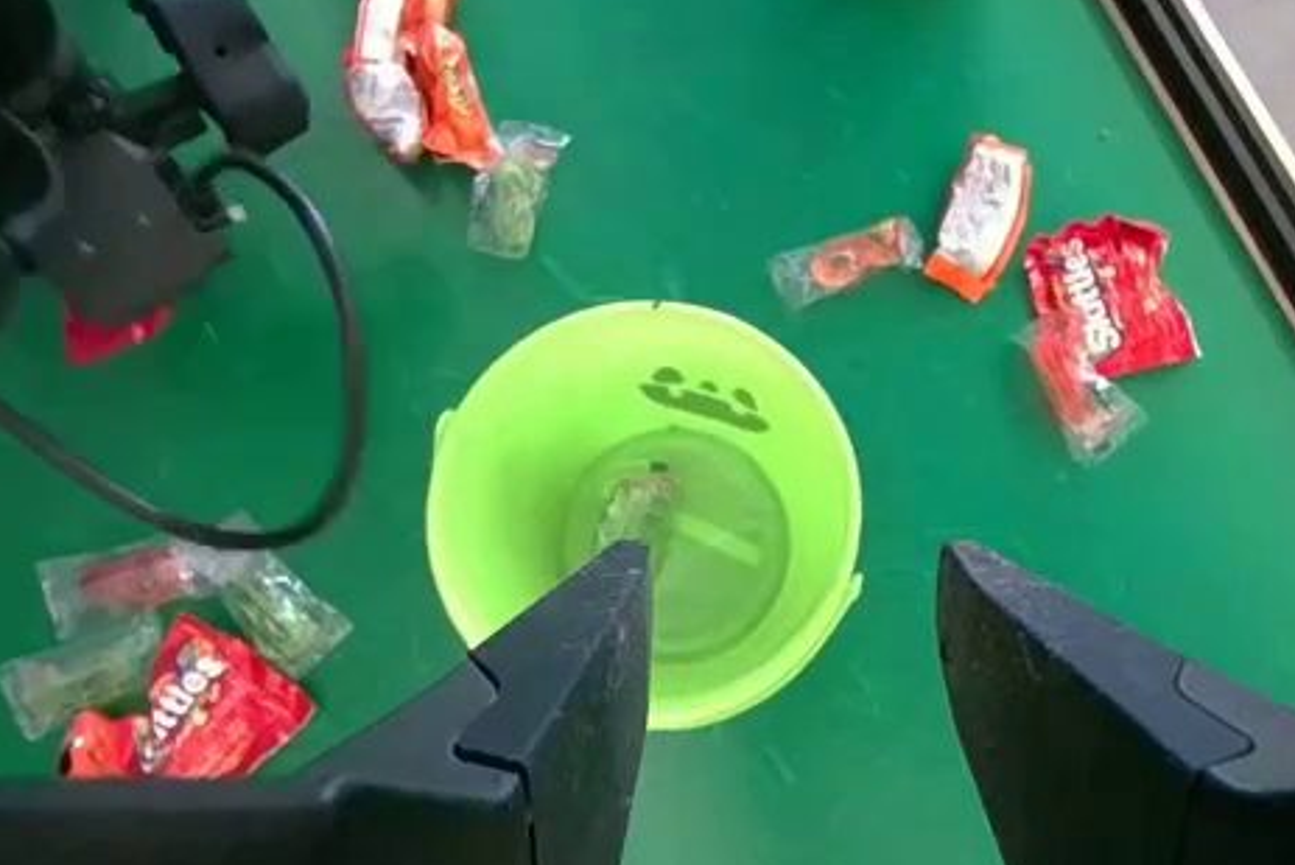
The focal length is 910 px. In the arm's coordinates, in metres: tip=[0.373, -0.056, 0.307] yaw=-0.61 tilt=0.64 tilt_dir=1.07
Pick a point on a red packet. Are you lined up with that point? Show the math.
Red packet: at (1092, 264)
Going straight down, the gripper lands at: (808, 673)
Offset right in the image ~ 0.138 m
Offset up in the image ~ 0.189 m
Image right, in the arm's axes = (cos(yaw), sin(yaw)) = (cos(-0.61), sin(-0.61)) = (0.820, -0.573)
Image up, in the arm's axes = (-sin(yaw), cos(yaw)) = (0.573, 0.820)
Move = offset right * image right + offset up * image up = 0.138 * (0.820, -0.573) + 0.189 * (0.573, 0.820) = (0.221, 0.076) m
New position = tip + move = (0.373, -0.056) + (0.221, 0.076) = (0.594, 0.020) m
Length of the move = sqrt(0.221**2 + 0.076**2) = 0.234 m
Lined up (within 0.02 m)? 0.234 >= 0.02, so no
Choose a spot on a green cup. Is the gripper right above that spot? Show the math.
Green cup: at (644, 387)
Going straight down, the gripper lands at: (808, 673)
Offset right in the image ~ -0.066 m
Offset up in the image ~ 0.112 m
Image right, in the arm's axes = (cos(yaw), sin(yaw)) = (cos(-0.61), sin(-0.61)) = (0.820, -0.573)
Image up, in the arm's axes = (-sin(yaw), cos(yaw)) = (0.573, 0.820)
Move = offset right * image right + offset up * image up = -0.066 * (0.820, -0.573) + 0.112 * (0.573, 0.820) = (0.010, 0.130) m
New position = tip + move = (0.373, -0.056) + (0.010, 0.130) = (0.383, 0.074) m
Length of the move = sqrt(0.010**2 + 0.130**2) = 0.130 m
Lined up (within 0.02 m)? 0.130 >= 0.02, so no
